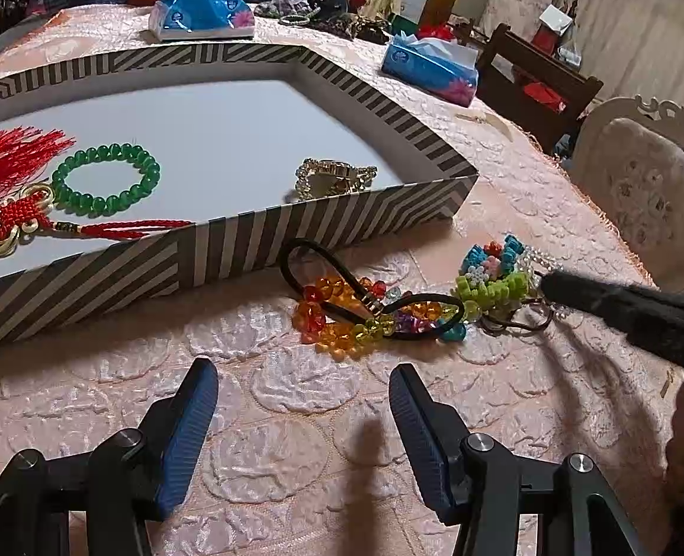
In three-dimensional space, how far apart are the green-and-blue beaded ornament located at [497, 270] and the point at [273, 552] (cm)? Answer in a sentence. The green-and-blue beaded ornament located at [497, 270] and the point at [273, 552] are 16.9 centimeters apart.
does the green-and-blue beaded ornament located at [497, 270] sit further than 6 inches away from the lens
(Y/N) Y.
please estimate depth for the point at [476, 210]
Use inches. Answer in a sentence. The distance from the camera to the point at [476, 210] is 10.1 inches.
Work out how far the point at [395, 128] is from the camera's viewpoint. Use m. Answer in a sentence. The z-distance from the camera to the point at [395, 128] is 0.254 meters.
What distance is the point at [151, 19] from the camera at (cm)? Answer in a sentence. The camera sees the point at [151, 19] at a depth of 36.5 centimeters.
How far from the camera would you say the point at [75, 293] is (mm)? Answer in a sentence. The range from the camera to the point at [75, 293] is 100 millimeters.
